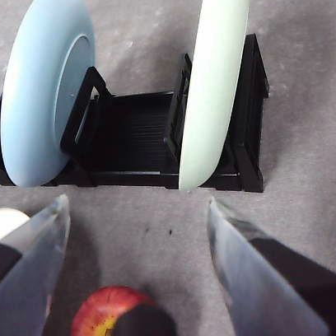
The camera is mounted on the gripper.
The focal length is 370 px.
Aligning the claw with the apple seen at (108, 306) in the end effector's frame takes 0.021 m left and 0.135 m down.
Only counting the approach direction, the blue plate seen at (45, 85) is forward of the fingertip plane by 0.172 m.
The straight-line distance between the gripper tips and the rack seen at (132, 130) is 0.297 m.
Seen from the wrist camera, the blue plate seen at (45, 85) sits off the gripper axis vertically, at 0.005 m up.
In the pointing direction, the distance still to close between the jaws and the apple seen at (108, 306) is 0.088 m.
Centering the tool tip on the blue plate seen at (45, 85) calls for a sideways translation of 0.072 m left.
